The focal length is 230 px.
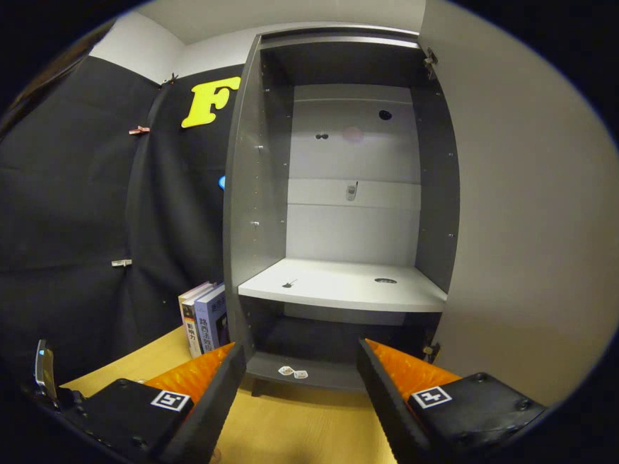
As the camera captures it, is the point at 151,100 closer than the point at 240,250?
No

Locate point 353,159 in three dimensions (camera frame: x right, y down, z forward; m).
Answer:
(0.113, -0.210, 0.544)

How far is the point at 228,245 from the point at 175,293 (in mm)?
678

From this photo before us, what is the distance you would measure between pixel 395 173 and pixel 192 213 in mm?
696

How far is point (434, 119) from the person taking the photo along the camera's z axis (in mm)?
381

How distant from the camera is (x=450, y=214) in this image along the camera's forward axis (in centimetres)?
35.1

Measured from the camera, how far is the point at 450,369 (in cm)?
21.2

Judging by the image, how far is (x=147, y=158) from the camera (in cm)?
75.5

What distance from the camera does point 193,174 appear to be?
755 mm

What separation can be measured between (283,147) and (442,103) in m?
0.381

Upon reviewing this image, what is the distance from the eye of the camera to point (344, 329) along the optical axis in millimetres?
524

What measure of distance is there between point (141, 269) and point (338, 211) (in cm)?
85.0

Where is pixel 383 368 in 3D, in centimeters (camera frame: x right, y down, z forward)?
(4.2, 8.5, 9.9)

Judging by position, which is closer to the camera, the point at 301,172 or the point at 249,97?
the point at 249,97

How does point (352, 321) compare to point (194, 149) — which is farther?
point (194, 149)

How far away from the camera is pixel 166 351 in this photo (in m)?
0.478

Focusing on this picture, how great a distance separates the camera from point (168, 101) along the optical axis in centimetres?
77.1

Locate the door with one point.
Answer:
(524, 230)
